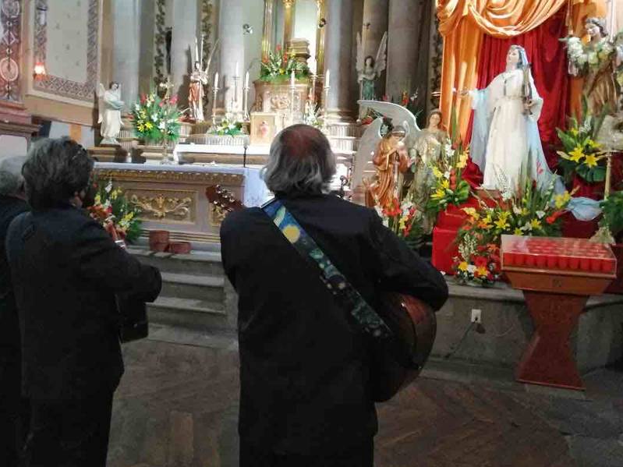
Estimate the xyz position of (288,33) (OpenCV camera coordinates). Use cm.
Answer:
(-49, -434, 1329)

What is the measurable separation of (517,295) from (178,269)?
3.41 meters

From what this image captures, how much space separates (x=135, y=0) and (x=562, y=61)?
919 cm

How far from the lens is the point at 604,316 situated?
501 centimetres

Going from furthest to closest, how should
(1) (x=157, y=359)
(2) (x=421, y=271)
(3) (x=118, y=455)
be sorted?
(1) (x=157, y=359), (3) (x=118, y=455), (2) (x=421, y=271)

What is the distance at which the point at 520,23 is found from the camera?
22.6 ft

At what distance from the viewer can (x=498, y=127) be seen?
21.5 ft

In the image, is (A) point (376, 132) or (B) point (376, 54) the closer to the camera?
(A) point (376, 132)

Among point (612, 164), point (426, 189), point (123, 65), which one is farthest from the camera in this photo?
point (123, 65)

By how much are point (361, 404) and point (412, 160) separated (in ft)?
18.6

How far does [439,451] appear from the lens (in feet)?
10.7

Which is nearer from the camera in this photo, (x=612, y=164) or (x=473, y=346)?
(x=473, y=346)

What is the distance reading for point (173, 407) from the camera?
12.3 feet

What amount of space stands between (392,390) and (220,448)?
174 cm

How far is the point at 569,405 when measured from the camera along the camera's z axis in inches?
160

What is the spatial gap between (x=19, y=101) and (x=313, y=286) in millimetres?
9753

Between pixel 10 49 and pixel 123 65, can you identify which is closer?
pixel 10 49

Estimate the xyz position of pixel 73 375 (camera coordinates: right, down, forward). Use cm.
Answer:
(-77, 46, 194)

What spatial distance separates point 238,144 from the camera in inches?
439

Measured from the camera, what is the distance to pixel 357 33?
1128 cm

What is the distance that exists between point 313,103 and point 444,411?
8.33 m

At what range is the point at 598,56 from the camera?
6194 mm

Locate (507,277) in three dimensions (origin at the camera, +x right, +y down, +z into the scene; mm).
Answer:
(1391, 310, 4396)
